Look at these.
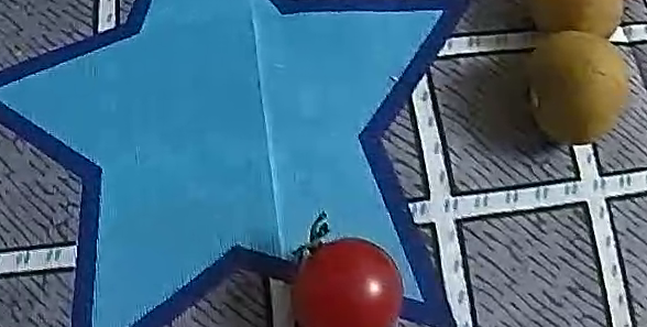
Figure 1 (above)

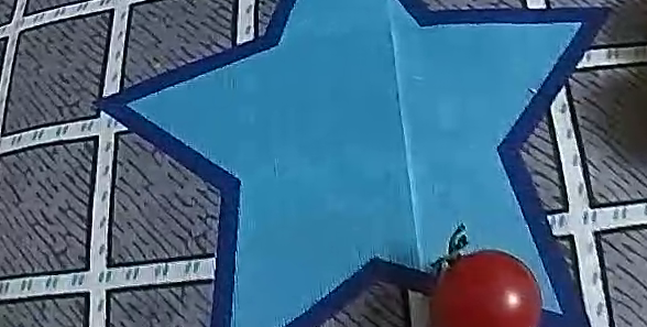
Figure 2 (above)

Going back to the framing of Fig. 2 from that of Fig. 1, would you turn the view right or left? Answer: left
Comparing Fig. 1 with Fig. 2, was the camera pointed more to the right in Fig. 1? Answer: yes
